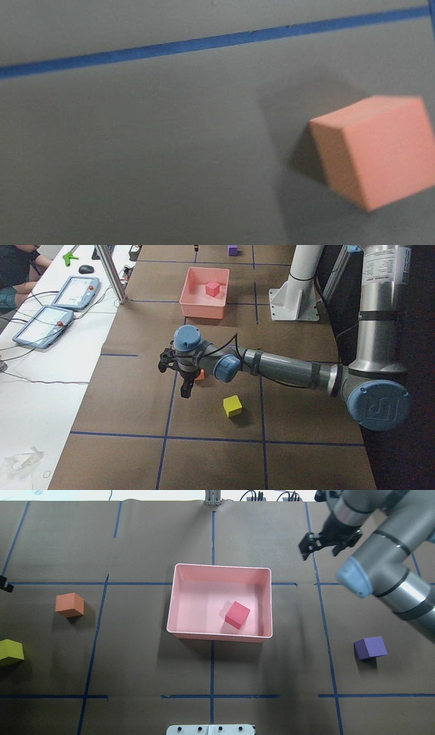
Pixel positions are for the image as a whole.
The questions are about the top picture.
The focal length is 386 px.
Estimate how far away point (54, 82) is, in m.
0.31
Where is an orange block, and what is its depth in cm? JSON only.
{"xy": [381, 151], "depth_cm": 26.6}
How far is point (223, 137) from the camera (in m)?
0.32
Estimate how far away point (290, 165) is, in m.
0.32
